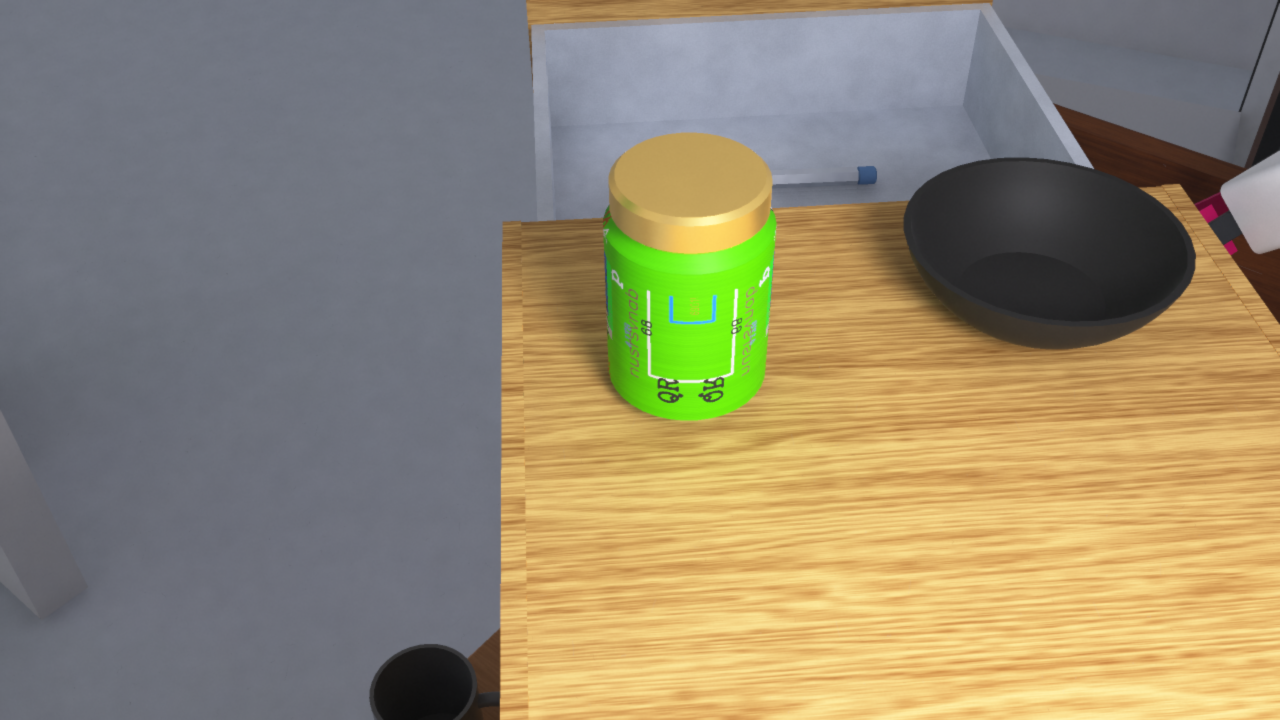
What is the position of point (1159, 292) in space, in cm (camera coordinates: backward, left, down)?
(-49.1, -20.5, -2.7)

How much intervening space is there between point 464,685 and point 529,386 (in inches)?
18.63

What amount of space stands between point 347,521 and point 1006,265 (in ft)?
5.802

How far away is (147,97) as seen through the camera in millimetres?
3215

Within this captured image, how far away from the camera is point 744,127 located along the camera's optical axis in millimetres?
800

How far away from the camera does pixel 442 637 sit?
1.962 metres

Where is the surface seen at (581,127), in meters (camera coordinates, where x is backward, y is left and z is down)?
(-0.802, 0.038, -0.150)

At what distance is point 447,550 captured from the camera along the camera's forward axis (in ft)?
6.864

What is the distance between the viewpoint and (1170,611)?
403 millimetres

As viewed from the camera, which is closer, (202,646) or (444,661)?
(444,661)

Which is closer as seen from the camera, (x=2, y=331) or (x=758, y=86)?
(x=758, y=86)

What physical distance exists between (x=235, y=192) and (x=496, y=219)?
24.64 inches

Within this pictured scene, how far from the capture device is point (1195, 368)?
48.8cm

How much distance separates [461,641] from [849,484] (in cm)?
160.2

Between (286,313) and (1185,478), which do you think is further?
(286,313)

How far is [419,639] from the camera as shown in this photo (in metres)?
1.960

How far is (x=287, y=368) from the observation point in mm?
2435
